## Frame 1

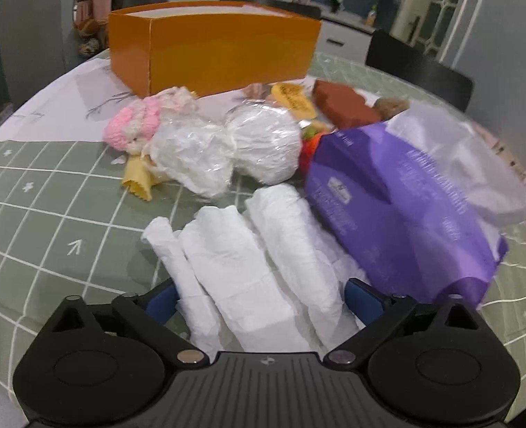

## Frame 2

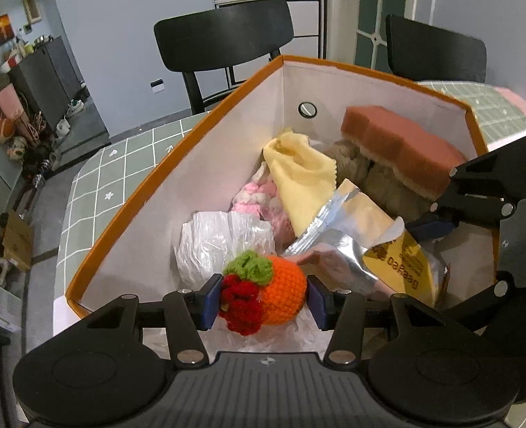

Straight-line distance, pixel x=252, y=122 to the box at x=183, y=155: 10.1cm.
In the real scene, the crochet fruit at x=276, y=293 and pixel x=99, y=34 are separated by 174.2cm, point to point.
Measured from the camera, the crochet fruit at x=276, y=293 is 12.7cm away.
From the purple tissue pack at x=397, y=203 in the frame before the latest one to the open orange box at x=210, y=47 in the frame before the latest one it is 27.3cm.
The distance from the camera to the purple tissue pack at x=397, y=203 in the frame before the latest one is 13.4cm.
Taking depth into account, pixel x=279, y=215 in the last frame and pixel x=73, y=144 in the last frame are 240.7cm apart.
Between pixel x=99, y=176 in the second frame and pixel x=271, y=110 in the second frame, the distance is 26.4cm.
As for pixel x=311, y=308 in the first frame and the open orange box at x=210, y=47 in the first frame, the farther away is the open orange box at x=210, y=47 in the first frame.
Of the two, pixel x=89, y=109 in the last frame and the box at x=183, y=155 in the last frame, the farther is pixel x=89, y=109 in the last frame.
